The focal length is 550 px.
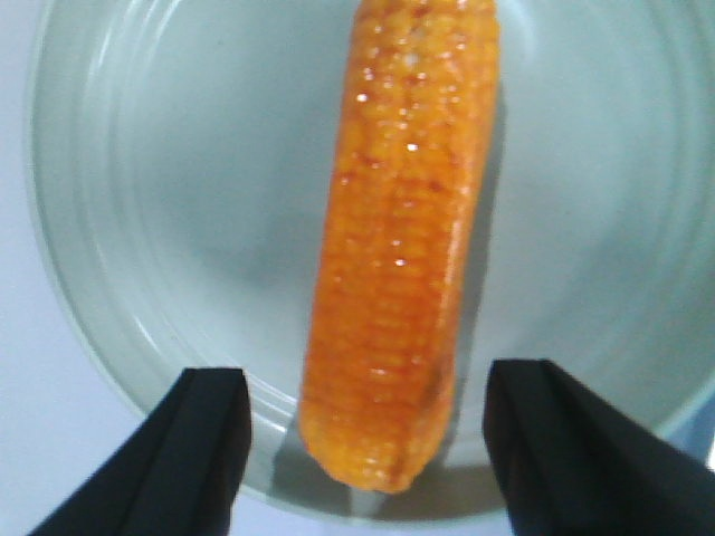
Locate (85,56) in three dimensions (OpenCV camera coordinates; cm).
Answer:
(-7.9, -5.9, 16.4)

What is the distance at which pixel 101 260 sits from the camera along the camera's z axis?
0.174m

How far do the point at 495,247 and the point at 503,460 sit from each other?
6.7 centimetres

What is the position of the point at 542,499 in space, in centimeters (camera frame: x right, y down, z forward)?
(2.8, 3.7, 8.3)

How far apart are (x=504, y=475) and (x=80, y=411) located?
16.6 centimetres

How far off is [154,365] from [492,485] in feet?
0.349

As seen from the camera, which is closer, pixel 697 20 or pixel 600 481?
pixel 600 481

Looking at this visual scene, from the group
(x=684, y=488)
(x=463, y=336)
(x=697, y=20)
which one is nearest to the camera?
(x=684, y=488)

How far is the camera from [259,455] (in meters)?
0.168

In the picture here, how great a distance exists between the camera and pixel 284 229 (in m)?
0.169

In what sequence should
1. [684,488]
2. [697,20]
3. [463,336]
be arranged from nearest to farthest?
[684,488]
[697,20]
[463,336]

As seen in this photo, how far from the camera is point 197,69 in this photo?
0.551ft

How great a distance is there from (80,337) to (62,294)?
0.047 feet

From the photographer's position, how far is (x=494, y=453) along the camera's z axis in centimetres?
10.9

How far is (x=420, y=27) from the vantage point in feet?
0.383

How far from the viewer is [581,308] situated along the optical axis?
0.150 meters

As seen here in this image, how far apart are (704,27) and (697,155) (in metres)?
0.029

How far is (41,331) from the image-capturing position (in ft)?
0.671

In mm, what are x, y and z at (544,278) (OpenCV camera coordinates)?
(53, 7, 153)

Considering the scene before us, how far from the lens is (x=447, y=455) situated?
0.159m

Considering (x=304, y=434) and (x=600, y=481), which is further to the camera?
(x=304, y=434)

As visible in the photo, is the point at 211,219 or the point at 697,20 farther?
the point at 211,219

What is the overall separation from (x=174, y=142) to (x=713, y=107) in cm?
14.8
